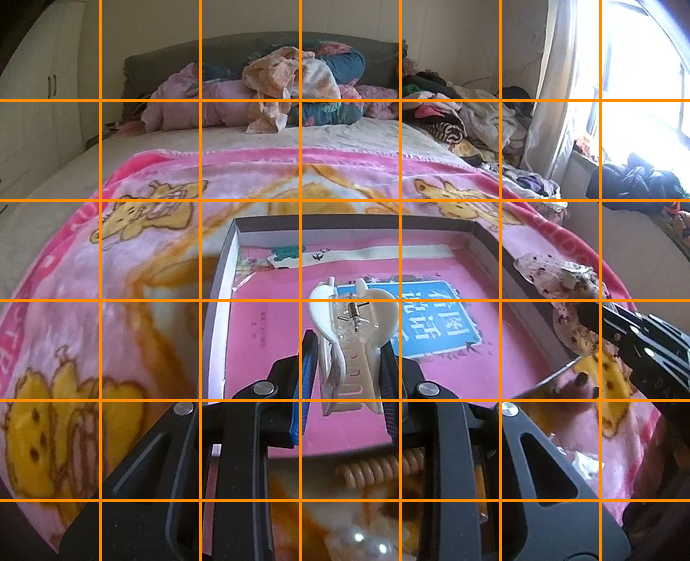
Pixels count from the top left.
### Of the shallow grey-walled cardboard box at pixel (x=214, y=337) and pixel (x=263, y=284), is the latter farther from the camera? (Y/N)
Y

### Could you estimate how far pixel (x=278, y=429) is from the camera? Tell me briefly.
The estimated depth of pixel (x=278, y=429) from the camera is 62 mm.

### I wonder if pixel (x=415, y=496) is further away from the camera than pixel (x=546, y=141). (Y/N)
N

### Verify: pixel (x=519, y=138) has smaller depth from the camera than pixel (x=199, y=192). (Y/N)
N

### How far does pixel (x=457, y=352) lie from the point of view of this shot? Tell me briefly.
Seen from the camera, pixel (x=457, y=352) lies at a depth of 202 mm.

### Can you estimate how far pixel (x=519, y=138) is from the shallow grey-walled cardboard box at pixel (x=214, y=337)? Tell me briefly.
Straight-line distance, the shallow grey-walled cardboard box at pixel (x=214, y=337) to pixel (x=519, y=138): 1889 mm.

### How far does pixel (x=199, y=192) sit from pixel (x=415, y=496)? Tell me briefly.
Measured point to point, pixel (x=415, y=496) and pixel (x=199, y=192) are 465 mm apart.

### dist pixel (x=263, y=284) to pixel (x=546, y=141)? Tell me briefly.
The distance of pixel (x=263, y=284) from pixel (x=546, y=141) is about 1890 mm.

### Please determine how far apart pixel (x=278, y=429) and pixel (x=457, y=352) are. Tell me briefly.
Pixel (x=457, y=352) lies at a distance from pixel (x=278, y=429) of about 182 mm.

